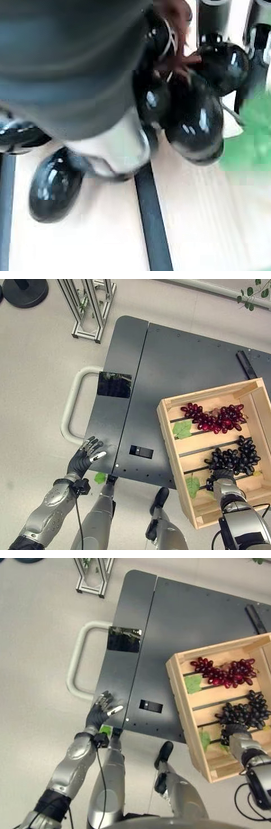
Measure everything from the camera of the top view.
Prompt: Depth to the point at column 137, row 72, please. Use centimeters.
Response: 10.3 centimeters.

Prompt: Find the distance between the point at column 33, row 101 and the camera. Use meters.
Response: 0.071 meters.

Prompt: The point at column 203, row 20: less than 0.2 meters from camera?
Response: Yes.

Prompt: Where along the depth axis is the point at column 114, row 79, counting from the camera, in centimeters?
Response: 7.4 centimeters.

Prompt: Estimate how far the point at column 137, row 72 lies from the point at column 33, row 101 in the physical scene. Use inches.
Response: 1.7 inches.

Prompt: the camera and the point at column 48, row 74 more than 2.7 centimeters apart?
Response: Yes.

